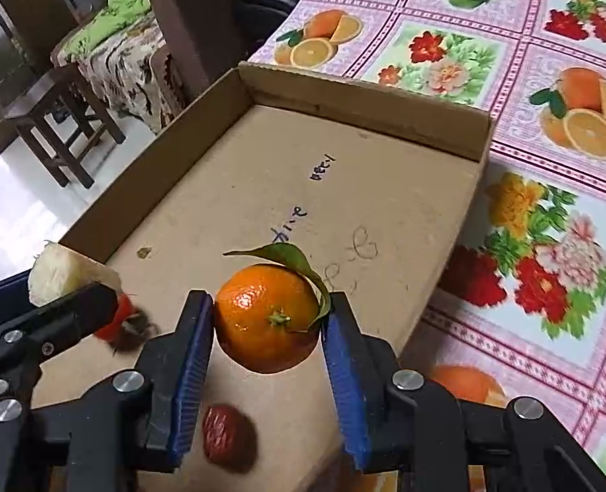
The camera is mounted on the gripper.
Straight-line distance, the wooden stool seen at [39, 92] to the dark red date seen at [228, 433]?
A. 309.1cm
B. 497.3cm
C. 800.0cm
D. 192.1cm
D. 192.1cm

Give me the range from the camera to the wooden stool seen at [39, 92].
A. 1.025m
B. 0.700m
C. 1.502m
C. 1.502m

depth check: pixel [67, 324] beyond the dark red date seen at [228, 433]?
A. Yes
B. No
B. No

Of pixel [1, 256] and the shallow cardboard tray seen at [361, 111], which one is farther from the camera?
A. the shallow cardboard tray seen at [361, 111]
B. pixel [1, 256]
B. pixel [1, 256]

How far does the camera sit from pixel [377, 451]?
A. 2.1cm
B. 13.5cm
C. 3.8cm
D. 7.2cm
D. 7.2cm

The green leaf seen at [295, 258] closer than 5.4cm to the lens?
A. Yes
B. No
B. No

